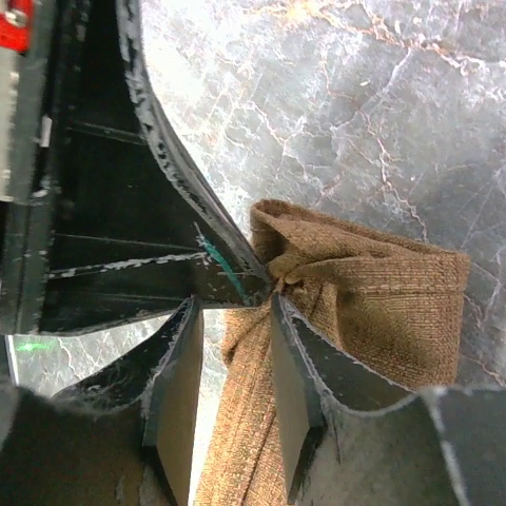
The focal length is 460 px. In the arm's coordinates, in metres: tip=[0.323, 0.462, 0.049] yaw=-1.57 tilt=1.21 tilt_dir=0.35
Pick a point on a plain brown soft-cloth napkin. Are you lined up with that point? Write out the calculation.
Plain brown soft-cloth napkin: pixel (372, 284)
Where the gripper would land, going straight down: (236, 305)
Error right in the picture ≈ 0.038 m
Error up in the picture ≈ 0.006 m
Picture right, in the arm's axes = (cos(yaw), sin(yaw)) = (cos(-1.57), sin(-1.57)) = (0.001, -1.000)
Picture up, in the arm's axes = (-sin(yaw), cos(yaw)) = (1.000, 0.001)
Move = error right × picture right + error up × picture up = 0.038 × (0.001, -1.000) + 0.006 × (1.000, 0.001) = (0.006, -0.038) m
New position = tip + move = (0.323, 0.462) + (0.006, -0.038) = (0.329, 0.424) m
Distance to move = √(0.006² + (-0.038)²) = 0.038 m
Lined up (within 0.02 m)? 0.038 ≥ 0.02, so no
